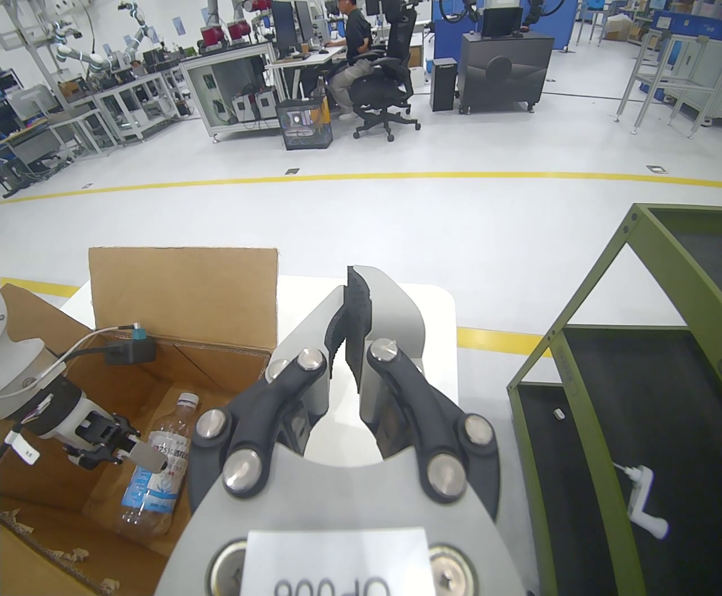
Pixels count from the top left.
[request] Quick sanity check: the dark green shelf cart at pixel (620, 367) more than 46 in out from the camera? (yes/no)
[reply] No.
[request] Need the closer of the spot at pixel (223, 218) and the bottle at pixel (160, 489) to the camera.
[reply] The bottle at pixel (160, 489).
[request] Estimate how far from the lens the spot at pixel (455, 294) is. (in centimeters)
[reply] 129.7 cm.
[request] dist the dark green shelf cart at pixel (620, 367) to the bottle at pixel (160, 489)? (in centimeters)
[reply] 87.2 cm.
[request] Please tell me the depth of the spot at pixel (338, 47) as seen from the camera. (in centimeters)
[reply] 282.5 cm.
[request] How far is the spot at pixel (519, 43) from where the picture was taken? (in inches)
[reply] 94.0 in.
